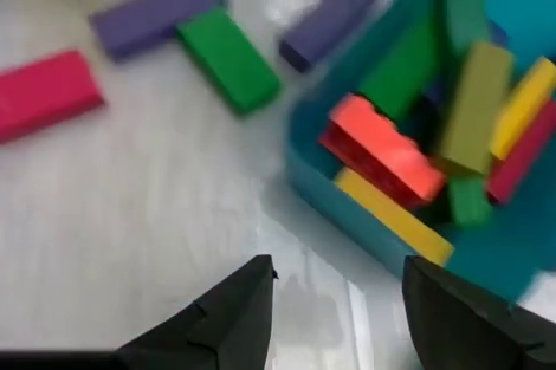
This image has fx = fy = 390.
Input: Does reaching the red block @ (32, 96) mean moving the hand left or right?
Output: left
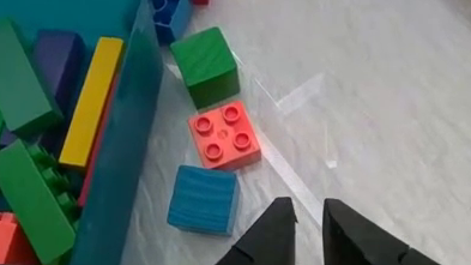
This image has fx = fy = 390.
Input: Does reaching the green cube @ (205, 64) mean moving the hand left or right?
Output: left
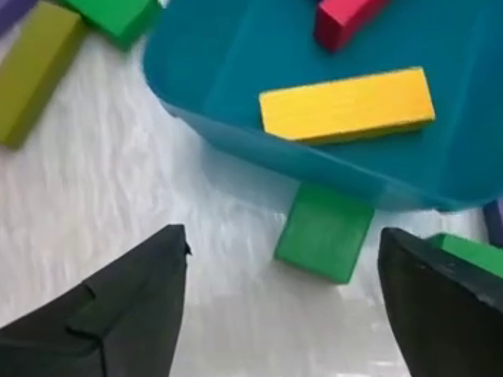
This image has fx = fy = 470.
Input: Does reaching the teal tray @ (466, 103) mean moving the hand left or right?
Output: right
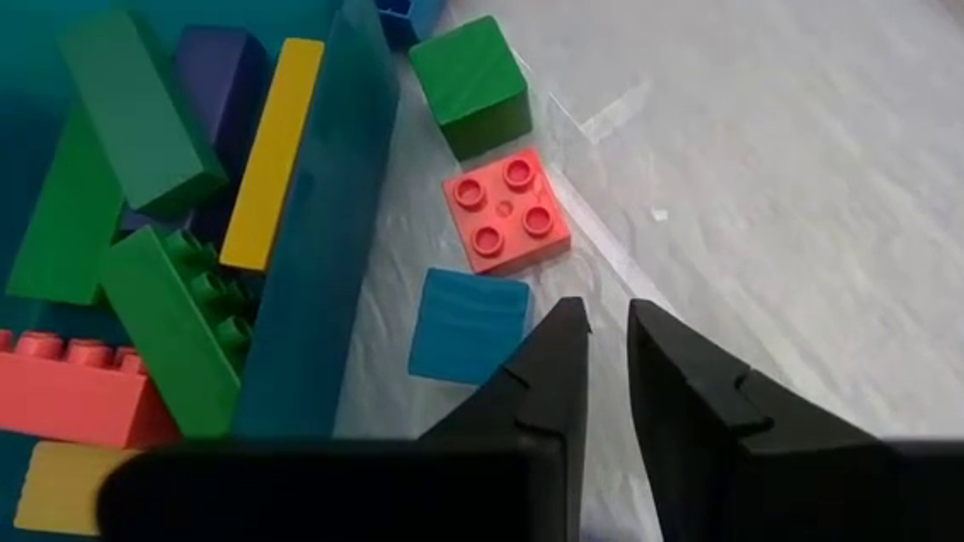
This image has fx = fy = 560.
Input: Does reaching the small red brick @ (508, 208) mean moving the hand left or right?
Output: left
